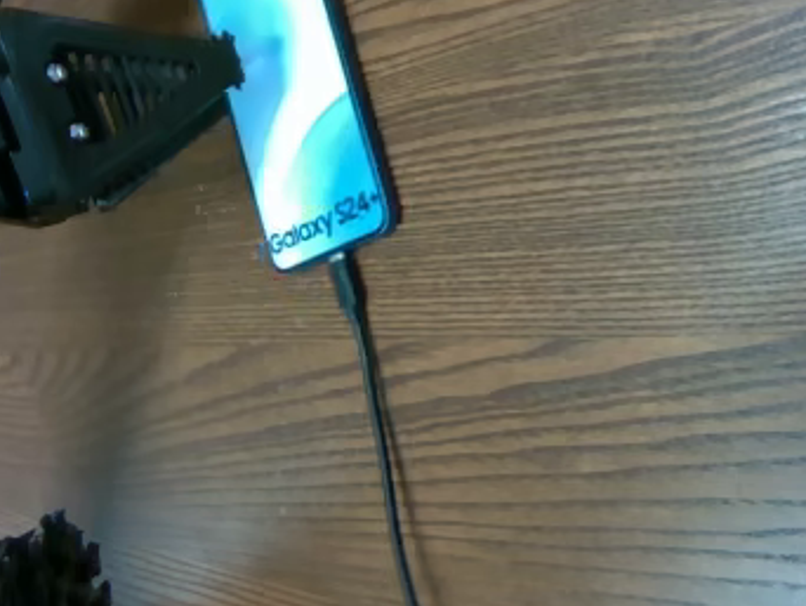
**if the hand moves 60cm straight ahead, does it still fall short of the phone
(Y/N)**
N

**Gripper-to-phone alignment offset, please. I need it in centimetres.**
7.5 left, 0.1 up

